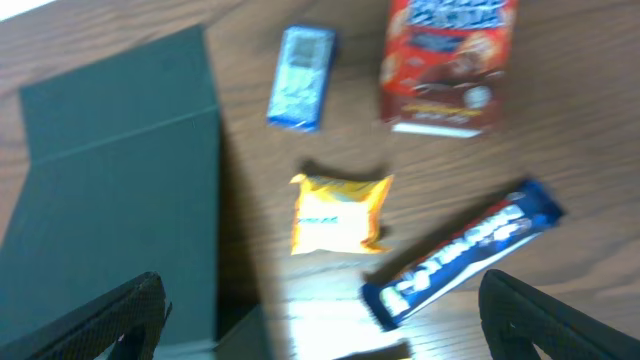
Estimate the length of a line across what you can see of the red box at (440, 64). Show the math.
Real size ≈ 7.5 cm
Endpoints: (384, 59), (503, 70)
Size in pixels = √((503 - 384)² + (70 - 59)²) = 120 px
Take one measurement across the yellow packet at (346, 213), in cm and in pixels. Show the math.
Real size ≈ 6.1 cm
Endpoints: (295, 214), (379, 213)
Size in pixels = √((379 - 295)² + (214 - 213)²) = 84 px
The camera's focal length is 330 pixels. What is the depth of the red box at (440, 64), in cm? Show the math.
Depth = focal length · real size / size in pixels = 330 · 7.5 / 120 = 20.6 cm
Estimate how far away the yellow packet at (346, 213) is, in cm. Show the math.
Depth = focal length · real size / size in pixels = 330 · 6.1 / 84 = 24.0 cm
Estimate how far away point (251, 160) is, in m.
0.271
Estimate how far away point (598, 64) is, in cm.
22.8
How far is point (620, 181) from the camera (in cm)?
22.4
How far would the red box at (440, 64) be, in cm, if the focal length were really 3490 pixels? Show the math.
Depth = focal length · real size / size in pixels = 3490 · 7.5 / 120 = 218.1 cm
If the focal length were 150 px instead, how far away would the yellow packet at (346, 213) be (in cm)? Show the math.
Depth = focal length · real size / size in pixels = 150 · 6.1 / 84 = 10.9 cm
